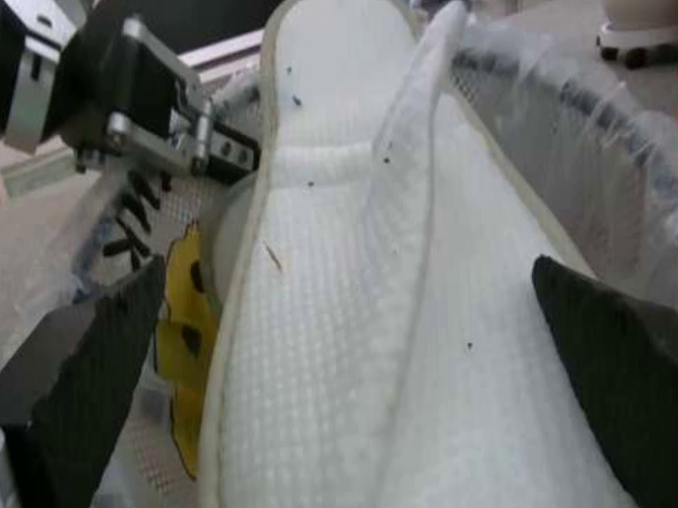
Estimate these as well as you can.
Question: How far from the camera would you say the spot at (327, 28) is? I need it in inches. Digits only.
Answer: 8.8

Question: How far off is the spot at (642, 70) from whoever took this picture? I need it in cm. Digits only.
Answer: 157.5

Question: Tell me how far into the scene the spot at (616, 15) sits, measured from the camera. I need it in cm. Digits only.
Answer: 163.1

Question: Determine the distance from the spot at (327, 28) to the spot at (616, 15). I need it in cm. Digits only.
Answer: 178.9

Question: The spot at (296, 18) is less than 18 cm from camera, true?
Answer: No

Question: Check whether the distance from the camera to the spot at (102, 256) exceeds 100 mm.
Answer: Yes

